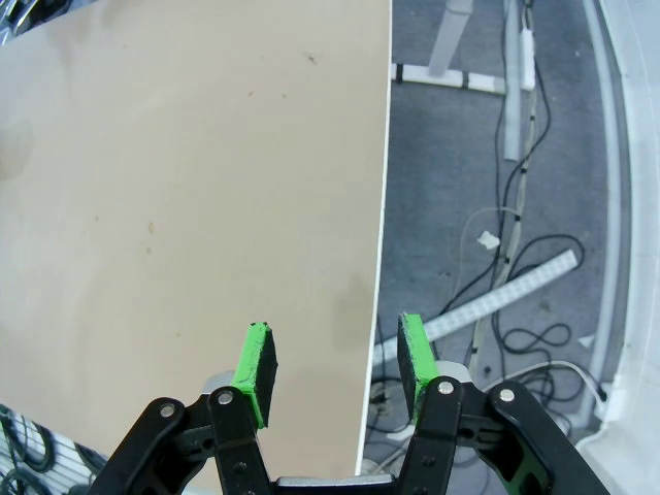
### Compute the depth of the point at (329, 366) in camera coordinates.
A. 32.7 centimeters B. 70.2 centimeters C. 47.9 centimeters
A.

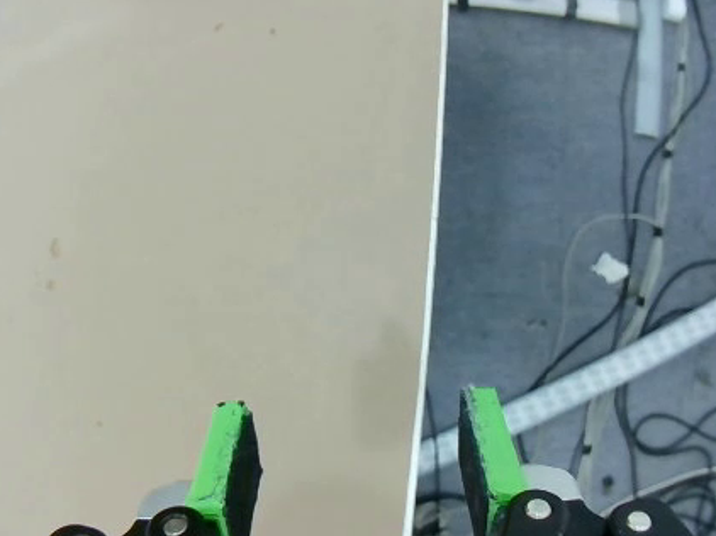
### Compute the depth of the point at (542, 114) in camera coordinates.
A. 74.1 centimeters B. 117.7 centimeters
B.

